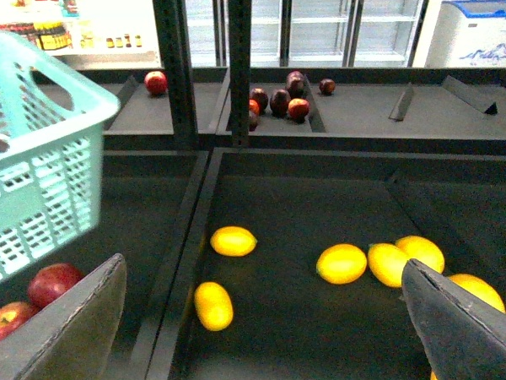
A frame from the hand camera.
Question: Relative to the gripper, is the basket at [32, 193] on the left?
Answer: Yep

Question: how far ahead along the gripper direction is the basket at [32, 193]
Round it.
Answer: Roughly 22 cm.

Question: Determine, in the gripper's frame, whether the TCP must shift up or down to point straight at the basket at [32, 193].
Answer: Down.

